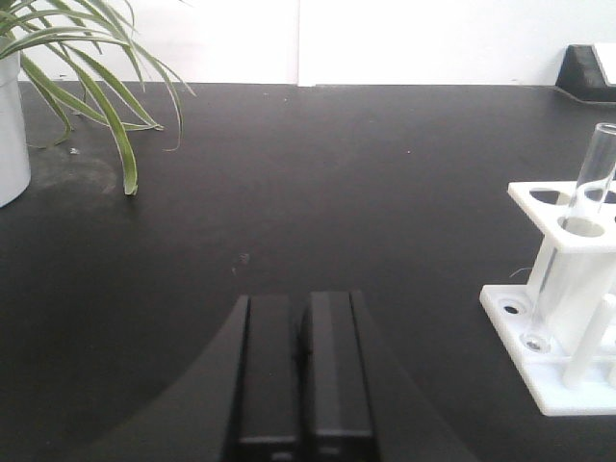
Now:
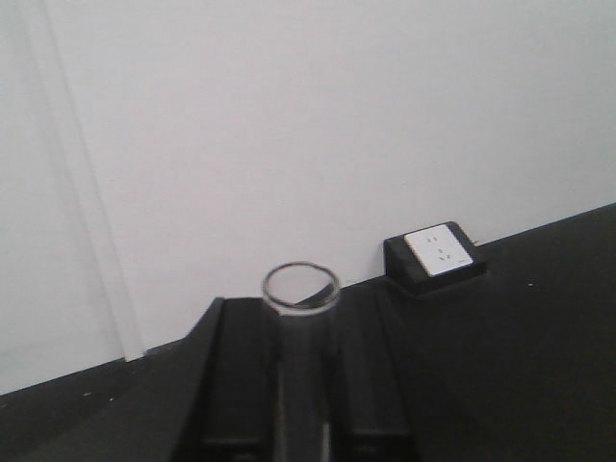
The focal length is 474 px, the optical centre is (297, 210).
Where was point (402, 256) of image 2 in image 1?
[585, 62]
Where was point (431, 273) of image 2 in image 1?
[609, 83]
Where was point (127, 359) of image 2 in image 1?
[299, 85]
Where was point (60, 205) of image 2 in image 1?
out of view
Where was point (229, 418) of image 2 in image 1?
on the gripper
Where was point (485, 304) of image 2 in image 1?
out of view
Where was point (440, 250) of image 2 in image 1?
out of view
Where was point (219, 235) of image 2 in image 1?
out of view
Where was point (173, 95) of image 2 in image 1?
out of view
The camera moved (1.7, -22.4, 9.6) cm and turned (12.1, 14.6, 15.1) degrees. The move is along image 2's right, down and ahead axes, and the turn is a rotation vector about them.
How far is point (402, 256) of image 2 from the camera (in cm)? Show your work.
Match in image 1: (585, 62)
Lens distortion: small
With the camera's turn undone = (585, 62) rotated by (-12.1, -14.6, -15.1) degrees = (402, 130)
Shift in y = 130 - 256 = -126 px
Pixels from centre = 130 - 210 = -80 px
Depth = (focal length * move down - pixels from centre * move ahead) / shift = (474 * (-22.4) - (-80) * 9.6) / (-126) = (-10617.6 - (-768)) / (-126) = -9849.6 / (-126) = 78.2 cm
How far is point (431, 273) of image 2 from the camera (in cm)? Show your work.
Match in image 1: (609, 83)
Lens distortion: small
With the camera's turn undone = (609, 83) rotated by (-12.1, -14.6, -15.1) degrees = (426, 143)
Shift in y = 143 - 273 = -130 px
Pixels from centre = 143 - 210 = -67 px
Depth = (focal length * move down - pixels from centre * move ahead) / shift = (474 * (-22.4) - (-67) * 9.6) / (-130) = (-10617.6 - (-643.2)) / (-130) = -9974.4 / (-130) = 76.7 cm
